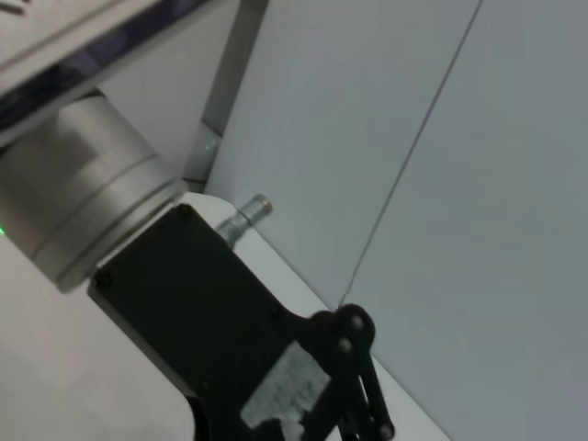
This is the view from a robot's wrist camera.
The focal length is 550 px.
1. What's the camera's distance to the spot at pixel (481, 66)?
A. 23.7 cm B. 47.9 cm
B.
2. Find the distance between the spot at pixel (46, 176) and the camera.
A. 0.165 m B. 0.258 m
A.
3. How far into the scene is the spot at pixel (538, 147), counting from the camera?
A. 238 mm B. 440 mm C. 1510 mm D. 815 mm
B.
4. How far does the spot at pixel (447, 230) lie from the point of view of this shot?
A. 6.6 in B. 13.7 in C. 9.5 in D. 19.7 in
D.
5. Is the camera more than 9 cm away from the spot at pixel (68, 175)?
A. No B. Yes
B.
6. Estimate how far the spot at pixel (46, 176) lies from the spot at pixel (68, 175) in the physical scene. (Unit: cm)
0.6 cm.
